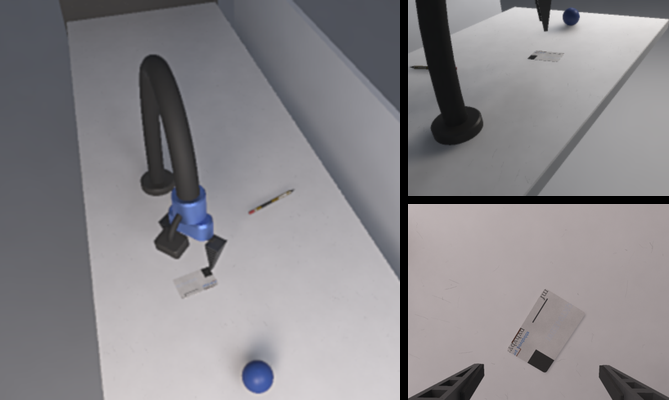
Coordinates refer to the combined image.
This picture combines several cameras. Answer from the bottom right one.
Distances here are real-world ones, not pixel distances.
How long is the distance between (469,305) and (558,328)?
105 mm

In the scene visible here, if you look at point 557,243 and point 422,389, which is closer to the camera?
point 557,243

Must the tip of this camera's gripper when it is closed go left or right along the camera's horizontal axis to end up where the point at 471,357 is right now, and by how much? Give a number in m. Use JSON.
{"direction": "left", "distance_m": 0.082}

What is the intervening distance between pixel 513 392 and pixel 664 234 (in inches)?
9.66

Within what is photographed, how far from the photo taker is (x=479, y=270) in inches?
7.07

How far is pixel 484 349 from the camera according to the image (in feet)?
0.630

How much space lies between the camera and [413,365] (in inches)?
7.79

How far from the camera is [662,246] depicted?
17.0cm

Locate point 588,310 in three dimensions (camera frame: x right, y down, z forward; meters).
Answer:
(0.056, 0.010, 0.182)

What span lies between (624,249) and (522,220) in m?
0.112

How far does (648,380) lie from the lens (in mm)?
190

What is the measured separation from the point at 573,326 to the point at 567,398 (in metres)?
0.091

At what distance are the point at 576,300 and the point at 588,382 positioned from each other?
0.100 meters

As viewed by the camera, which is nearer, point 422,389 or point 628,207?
point 628,207

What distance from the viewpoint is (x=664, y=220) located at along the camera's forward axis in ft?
0.546

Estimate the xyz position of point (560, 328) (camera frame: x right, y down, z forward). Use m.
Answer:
(0.025, 0.030, 0.184)

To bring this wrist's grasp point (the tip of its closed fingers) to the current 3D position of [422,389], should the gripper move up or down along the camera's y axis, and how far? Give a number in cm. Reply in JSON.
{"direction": "down", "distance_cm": 6.4}

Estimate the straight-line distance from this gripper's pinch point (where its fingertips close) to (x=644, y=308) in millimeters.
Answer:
142

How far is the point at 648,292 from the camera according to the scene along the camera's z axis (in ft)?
0.580

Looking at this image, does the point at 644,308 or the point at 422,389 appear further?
the point at 422,389

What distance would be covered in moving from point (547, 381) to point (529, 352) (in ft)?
0.140

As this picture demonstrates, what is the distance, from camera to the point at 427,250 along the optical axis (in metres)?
0.179

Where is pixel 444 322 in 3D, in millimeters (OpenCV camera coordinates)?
(-110, 24, 189)

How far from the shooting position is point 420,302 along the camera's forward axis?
187mm

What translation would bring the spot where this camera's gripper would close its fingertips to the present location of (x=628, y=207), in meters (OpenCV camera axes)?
(0.090, -0.141, 0.060)
